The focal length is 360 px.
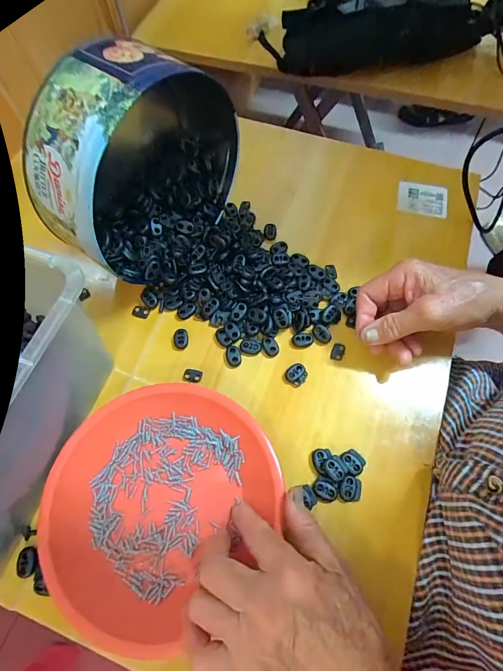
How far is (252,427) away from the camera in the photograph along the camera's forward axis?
0.32 metres

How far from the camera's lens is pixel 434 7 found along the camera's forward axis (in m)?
0.50

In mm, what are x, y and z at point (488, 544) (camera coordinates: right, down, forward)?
(159, 140, 240)

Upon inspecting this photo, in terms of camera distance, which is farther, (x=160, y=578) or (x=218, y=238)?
(x=218, y=238)

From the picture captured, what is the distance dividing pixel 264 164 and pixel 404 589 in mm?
501

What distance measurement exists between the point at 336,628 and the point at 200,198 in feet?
1.29

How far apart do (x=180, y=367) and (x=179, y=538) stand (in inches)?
5.99

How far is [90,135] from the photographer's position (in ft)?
0.79

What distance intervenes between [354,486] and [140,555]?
19.0 centimetres

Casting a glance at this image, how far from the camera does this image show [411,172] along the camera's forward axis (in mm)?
517

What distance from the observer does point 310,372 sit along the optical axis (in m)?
0.36

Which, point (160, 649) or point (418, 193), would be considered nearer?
point (160, 649)

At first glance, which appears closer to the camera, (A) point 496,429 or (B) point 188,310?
(A) point 496,429

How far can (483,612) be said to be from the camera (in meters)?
0.24

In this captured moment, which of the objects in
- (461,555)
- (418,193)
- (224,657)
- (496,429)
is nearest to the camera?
(224,657)

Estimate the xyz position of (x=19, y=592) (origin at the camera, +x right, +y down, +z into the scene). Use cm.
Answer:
(-18.9, 20.9, 29.1)

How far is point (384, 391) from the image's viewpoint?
35.1 centimetres

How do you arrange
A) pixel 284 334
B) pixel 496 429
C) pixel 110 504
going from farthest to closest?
pixel 284 334 > pixel 110 504 > pixel 496 429

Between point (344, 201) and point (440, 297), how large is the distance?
0.29 m

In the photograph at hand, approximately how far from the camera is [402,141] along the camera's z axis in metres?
1.15

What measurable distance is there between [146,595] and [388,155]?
56.2 centimetres

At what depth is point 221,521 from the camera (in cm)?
30.8

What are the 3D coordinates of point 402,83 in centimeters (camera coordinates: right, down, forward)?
(23.9, -39.8, 56.6)
